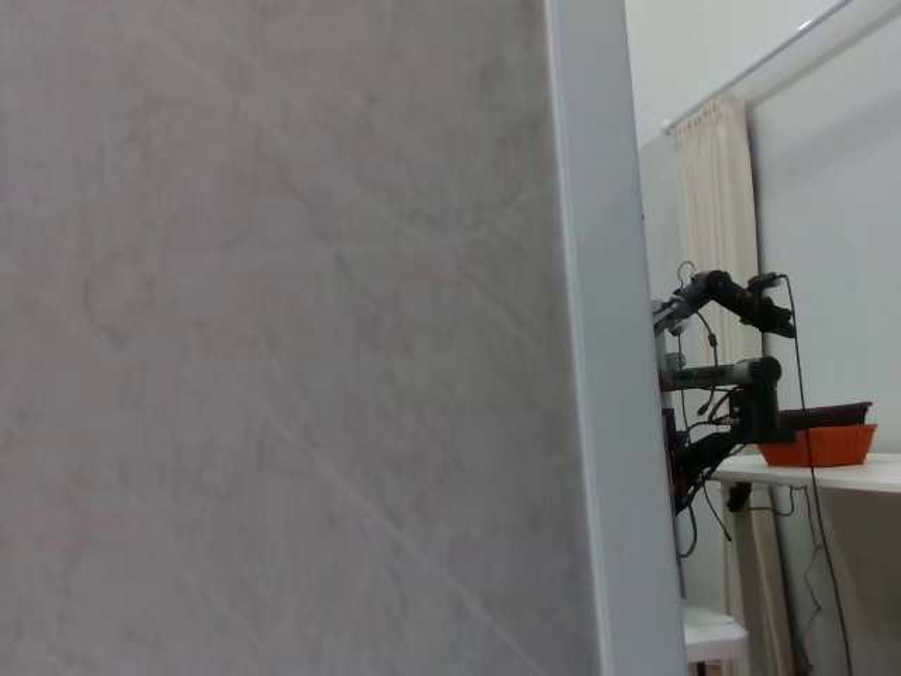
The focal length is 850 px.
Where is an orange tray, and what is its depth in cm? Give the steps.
Location: (836, 447)
Edges: (818, 429), (820, 467)
Size in the image = sqrt((820 - 818)^2 + (467 - 429)^2) = 38 px
Real size: about 9.2 cm
Distance = focal length * real size / size in the image = 850 * 9.2 / 38 = 205.8 cm
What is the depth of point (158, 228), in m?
0.54
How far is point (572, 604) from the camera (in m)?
0.57
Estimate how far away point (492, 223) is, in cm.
58.7
